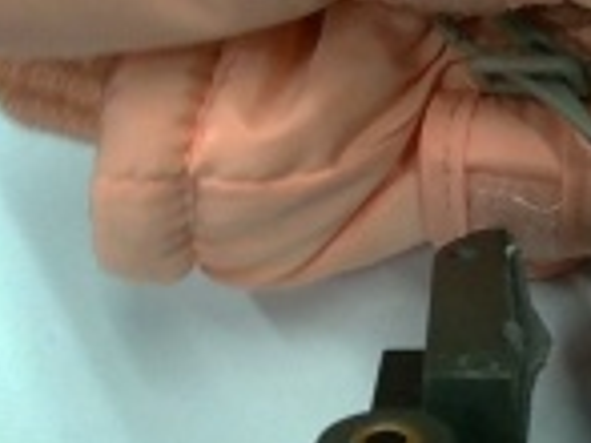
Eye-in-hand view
Prompt: What's the extra depth of the spot at (54, 348) beyond the spot at (456, 187) (millimeters)?
Response: 58

Prompt: Depth estimate for the spot at (122, 376), please. Give it in millimeters.
Response: 146

Prompt: Report the depth value at the spot at (194, 134). Give it in millimeters.
Response: 106

